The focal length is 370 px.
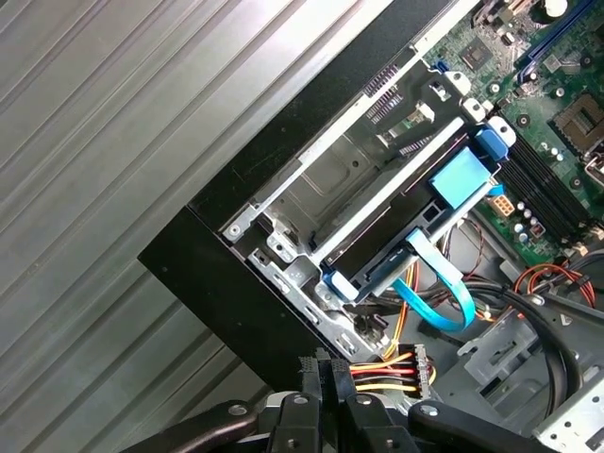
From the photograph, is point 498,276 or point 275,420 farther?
point 498,276

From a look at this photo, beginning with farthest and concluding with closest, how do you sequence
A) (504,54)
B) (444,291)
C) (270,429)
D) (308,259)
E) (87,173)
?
(87,173) → (504,54) → (444,291) → (308,259) → (270,429)

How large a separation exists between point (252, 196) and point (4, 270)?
1.049 feet

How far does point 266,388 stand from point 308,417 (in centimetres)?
29.0

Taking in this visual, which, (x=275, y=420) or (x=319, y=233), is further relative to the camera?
(x=319, y=233)

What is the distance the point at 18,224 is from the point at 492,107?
440 millimetres

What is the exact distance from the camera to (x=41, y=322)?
1.171 ft

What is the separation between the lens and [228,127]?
344 millimetres

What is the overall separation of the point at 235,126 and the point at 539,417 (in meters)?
0.324

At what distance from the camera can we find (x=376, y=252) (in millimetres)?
199

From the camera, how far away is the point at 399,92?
0.237 m

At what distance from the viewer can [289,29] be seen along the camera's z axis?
0.337 metres

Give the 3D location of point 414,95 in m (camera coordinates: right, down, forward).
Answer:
(0.068, -0.082, 0.225)

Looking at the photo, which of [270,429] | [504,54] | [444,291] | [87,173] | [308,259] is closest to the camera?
[270,429]

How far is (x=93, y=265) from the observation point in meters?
0.354

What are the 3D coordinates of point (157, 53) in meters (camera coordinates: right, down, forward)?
(-0.132, -0.162, 0.337)

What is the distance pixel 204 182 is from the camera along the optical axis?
0.348 m

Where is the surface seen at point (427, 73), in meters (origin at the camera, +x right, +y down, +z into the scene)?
(0.065, -0.082, 0.191)

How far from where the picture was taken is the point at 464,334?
13.94 inches

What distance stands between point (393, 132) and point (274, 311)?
19.6cm

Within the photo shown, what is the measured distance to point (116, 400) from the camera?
0.364m

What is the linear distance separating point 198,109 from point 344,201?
0.522ft

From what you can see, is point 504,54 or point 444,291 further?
point 504,54
